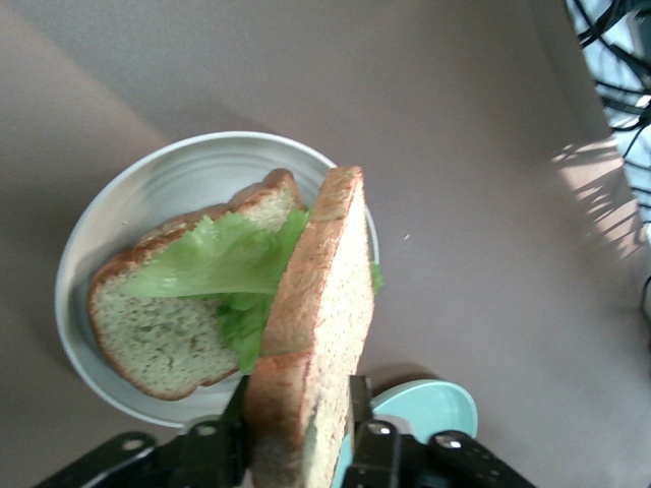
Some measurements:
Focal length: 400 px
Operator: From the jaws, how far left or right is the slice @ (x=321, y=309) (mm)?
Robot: 8 millimeters right
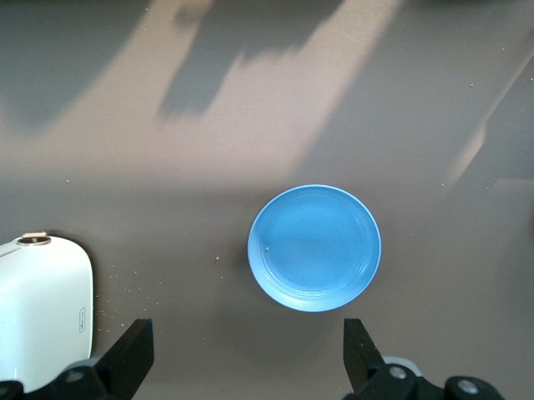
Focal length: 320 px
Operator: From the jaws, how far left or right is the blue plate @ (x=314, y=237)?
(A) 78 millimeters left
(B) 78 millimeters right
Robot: B
